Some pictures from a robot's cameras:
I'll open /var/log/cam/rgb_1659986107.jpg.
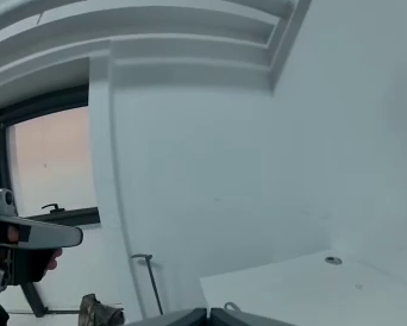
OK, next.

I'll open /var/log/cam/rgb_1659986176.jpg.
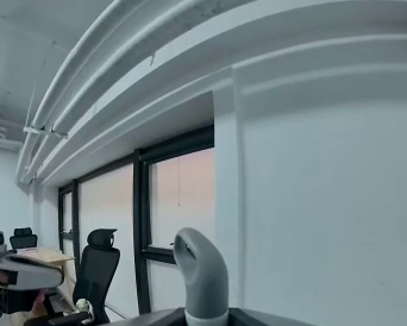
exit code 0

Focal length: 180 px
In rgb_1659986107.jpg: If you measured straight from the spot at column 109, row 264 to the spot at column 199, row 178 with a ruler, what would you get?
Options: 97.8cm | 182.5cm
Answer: 97.8cm
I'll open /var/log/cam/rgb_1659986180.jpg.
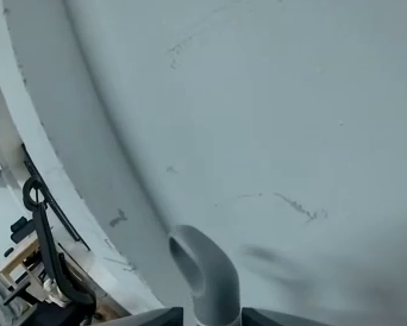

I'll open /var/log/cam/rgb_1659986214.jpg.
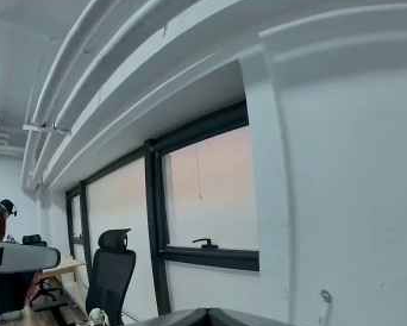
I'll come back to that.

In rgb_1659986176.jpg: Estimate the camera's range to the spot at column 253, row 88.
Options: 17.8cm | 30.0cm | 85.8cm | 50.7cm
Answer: 85.8cm
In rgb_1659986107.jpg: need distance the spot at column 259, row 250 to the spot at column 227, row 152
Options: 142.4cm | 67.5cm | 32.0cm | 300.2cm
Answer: 67.5cm
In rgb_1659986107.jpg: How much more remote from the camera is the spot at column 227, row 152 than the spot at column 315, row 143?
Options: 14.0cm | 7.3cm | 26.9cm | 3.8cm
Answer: 26.9cm
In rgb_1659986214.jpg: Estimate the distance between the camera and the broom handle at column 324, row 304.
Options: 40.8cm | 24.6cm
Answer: 40.8cm
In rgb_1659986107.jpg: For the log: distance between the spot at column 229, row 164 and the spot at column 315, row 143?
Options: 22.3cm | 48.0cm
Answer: 48.0cm
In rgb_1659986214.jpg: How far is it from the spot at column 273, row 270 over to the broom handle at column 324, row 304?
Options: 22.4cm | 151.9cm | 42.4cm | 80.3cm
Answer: 22.4cm
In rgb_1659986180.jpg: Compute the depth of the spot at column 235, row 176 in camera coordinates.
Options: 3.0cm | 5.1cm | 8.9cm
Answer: 8.9cm
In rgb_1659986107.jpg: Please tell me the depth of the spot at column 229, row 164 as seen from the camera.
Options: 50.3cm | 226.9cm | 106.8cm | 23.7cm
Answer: 106.8cm
